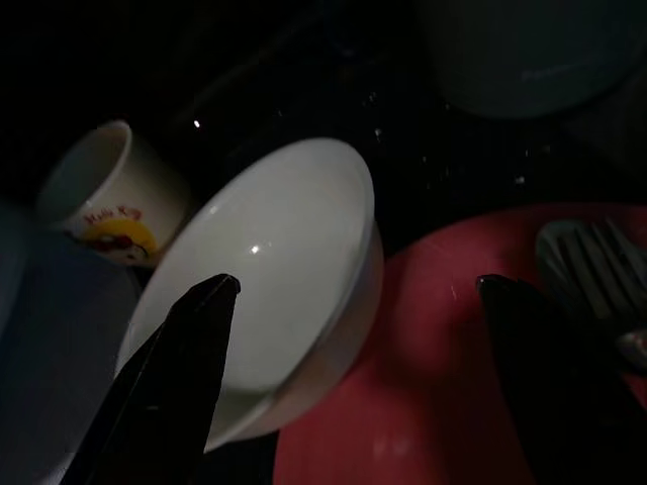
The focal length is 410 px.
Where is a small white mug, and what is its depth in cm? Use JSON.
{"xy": [106, 196], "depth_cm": 22.5}
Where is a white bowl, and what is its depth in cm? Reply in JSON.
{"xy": [273, 273], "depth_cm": 22.6}
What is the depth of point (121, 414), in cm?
6.3
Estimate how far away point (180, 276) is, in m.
0.212
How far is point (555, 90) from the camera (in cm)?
20.3
